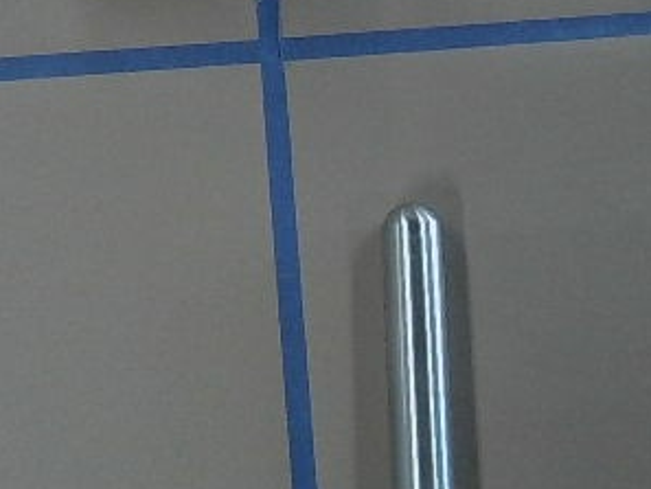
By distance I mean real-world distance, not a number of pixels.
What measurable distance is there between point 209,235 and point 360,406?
3.63 inches

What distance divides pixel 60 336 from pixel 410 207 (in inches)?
5.90

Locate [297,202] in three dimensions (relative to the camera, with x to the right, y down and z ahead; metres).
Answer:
(-0.012, -0.017, 0.417)

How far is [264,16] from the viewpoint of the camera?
0.420 metres

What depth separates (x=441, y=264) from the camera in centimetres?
40.3

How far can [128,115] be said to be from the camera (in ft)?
1.364

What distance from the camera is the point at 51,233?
0.413 meters

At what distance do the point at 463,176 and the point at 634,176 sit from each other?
7.1 centimetres

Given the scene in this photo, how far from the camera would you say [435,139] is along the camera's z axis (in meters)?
0.420

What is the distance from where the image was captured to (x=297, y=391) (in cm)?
41.4

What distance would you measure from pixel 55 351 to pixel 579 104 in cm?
23.7

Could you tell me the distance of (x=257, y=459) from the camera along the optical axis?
413 millimetres

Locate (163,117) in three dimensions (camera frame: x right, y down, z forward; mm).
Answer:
(-67, -52, 416)

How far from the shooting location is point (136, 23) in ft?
1.369

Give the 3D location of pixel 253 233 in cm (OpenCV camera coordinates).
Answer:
(-3.0, -0.5, 41.6)

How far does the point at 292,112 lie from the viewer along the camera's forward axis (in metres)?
0.419

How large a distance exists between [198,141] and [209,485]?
0.453ft

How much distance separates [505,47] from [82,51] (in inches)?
6.92
